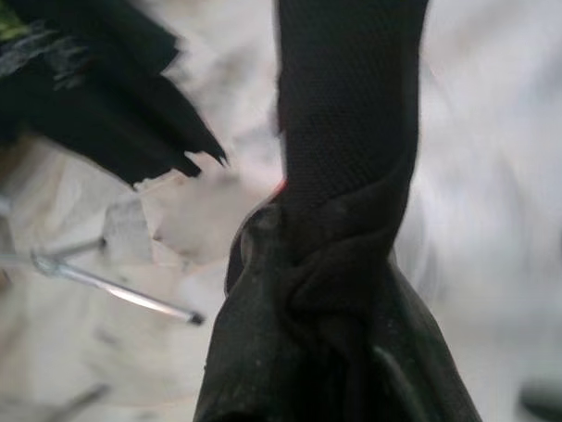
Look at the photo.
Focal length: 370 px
<question>What's the camera's distance to the spot at pixel <459, 28>?</question>
<answer>Approximately 89.4 centimeters</answer>
<question>At what distance from the camera does the spot at pixel <177, 38> appear?</question>
<answer>Approximately 59.6 centimeters</answer>
<question>Taking the spot at pixel <170, 50> as the reference, how far behind it is the spot at pixel <175, 162> in depth?</question>
<answer>Approximately 25.4 centimeters</answer>
<question>Now determine: the spot at pixel <50, 61> or the spot at pixel <301, 249>, which is farther from the camera?</question>
<answer>The spot at pixel <50, 61></answer>
<question>How distant is the spot at pixel <177, 38> from the spot at pixel <459, 28>?</question>
<answer>Approximately 69.7 centimeters</answer>
<question>Is the spot at pixel <373, 94> more than 4.3 centimeters from where the picture was taken? Return a boolean.</question>
<answer>True</answer>
<question>Quick check: how far is the spot at pixel <50, 61> from the spot at pixel <170, 50>?</question>
<answer>Approximately 18.2 centimeters</answer>
